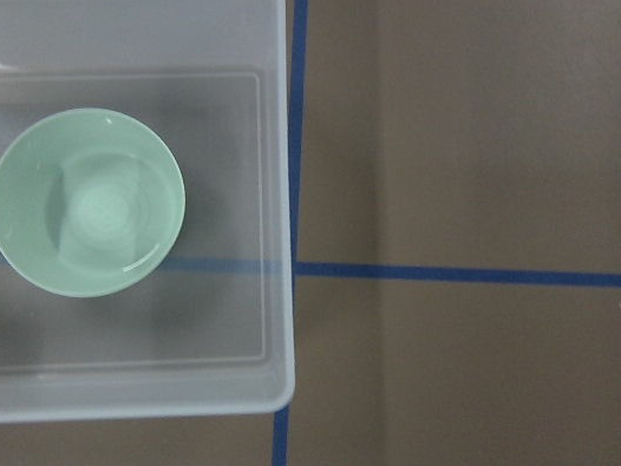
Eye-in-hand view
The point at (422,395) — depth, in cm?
38.0 centimeters
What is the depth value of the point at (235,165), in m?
0.389 meters
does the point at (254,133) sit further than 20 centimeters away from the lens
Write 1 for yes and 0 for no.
1
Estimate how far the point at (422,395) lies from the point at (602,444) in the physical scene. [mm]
132 millimeters
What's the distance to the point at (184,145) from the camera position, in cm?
38.8 centimeters
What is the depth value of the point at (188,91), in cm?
39.4 centimeters
